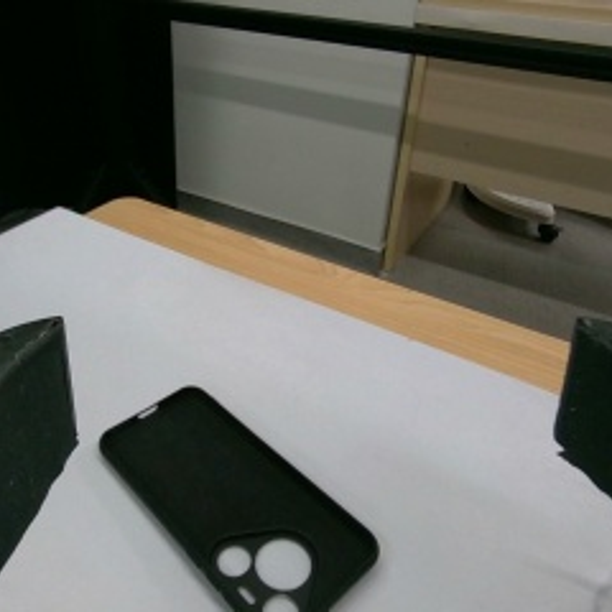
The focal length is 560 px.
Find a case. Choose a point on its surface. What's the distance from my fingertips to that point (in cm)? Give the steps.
Where the fingertips would meet: at (307, 338), depth ~ 11.2 cm
Case: at (235, 503), depth ~ 31.2 cm
Forward = object depth - fingertip depth = 31.2 - 11.2 = 20.0 cm
Right of the fingertips ~ -2.4 cm
Down from the fingertips ~ 10.5 cm
Straight-line distance = sqrt(forward**2 + right**2 + down**2) = sqrt(20.0**2 + (-2.4)**2 + 10.5**2) = 22.7 cm
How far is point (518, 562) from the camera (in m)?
0.286
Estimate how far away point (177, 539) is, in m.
0.289
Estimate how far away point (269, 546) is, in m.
0.292
